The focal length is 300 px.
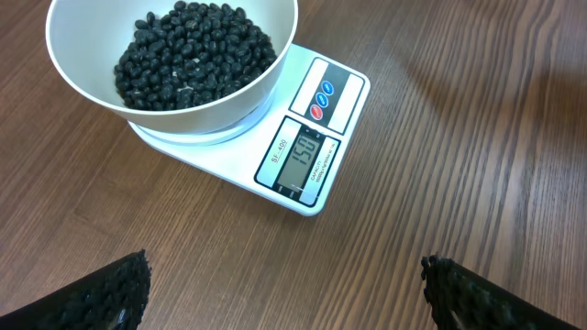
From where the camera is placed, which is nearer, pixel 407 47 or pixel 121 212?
pixel 121 212

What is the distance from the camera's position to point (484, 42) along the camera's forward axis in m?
0.337

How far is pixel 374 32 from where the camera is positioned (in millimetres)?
335

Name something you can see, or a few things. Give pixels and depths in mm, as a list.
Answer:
- scale (341,92): 285 mm
- bowl (79,55): 209 mm

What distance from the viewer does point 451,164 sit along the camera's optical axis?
0.284 meters

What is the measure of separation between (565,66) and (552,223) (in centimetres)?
18.7

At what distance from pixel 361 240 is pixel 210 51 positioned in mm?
206

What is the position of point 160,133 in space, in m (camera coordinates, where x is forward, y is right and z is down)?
(0.240, -0.109, -0.026)

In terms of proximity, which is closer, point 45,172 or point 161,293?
point 161,293

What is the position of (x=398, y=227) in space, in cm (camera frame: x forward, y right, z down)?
(26.2, 9.1, 5.5)

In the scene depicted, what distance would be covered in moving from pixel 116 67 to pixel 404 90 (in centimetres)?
27.1

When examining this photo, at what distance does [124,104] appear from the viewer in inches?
9.23

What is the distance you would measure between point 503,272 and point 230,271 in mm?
231

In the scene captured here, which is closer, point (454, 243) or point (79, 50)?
point (79, 50)

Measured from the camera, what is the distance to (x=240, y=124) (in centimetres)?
24.4

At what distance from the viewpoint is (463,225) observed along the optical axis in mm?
265

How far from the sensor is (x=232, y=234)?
0.254 m

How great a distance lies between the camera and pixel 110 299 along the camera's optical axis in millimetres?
76
